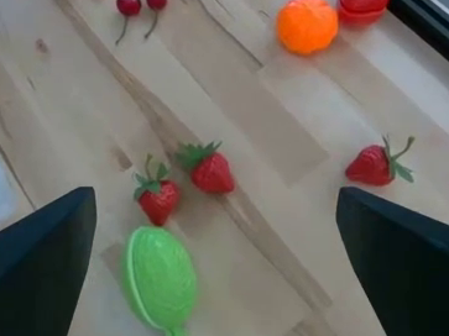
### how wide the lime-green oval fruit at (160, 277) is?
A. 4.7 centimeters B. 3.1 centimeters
A

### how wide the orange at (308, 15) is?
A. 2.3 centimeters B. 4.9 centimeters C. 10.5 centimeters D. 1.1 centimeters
B

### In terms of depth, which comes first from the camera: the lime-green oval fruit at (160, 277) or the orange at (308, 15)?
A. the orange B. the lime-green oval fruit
B

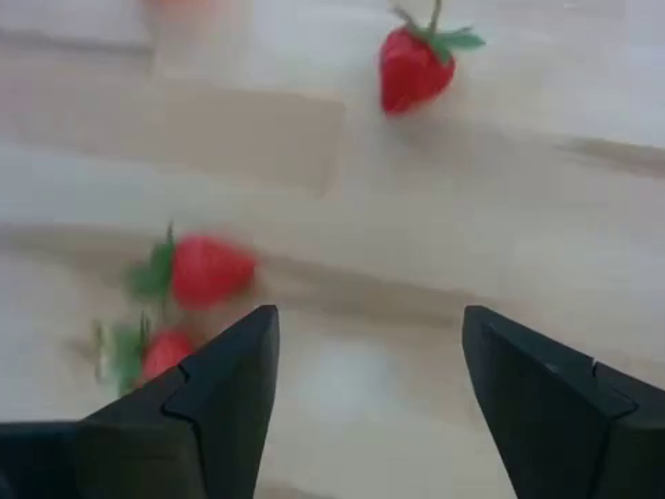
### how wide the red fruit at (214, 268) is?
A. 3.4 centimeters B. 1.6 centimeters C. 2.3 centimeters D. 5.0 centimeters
A

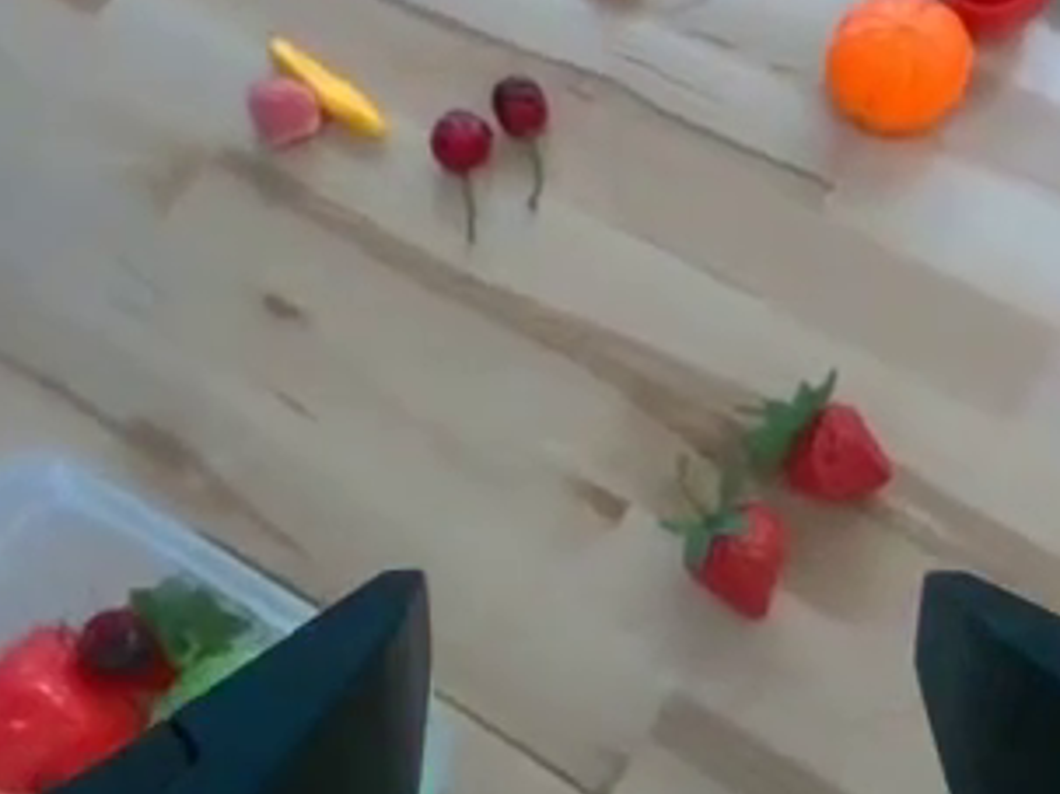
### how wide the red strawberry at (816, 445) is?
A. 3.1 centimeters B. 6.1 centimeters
A

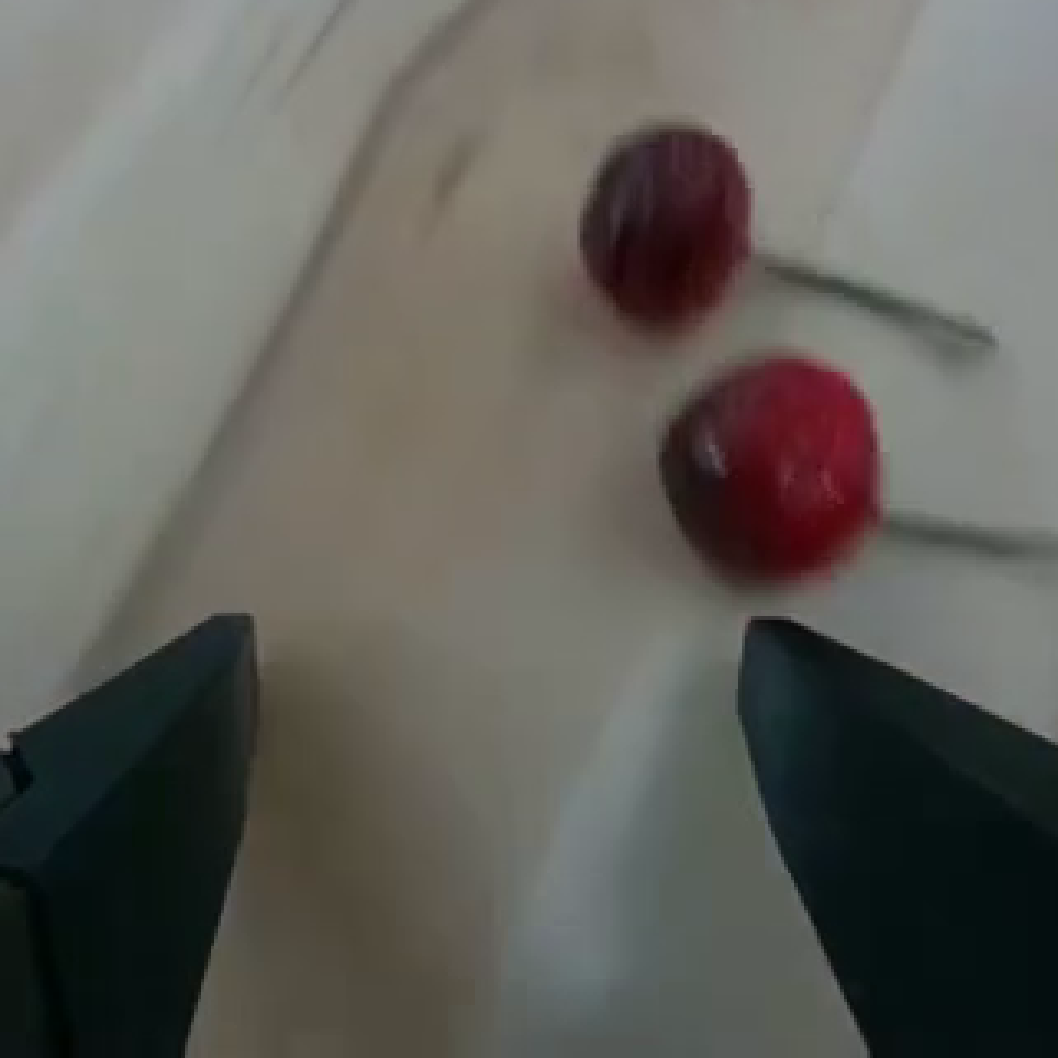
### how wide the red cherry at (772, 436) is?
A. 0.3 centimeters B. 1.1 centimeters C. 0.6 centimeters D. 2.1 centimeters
D

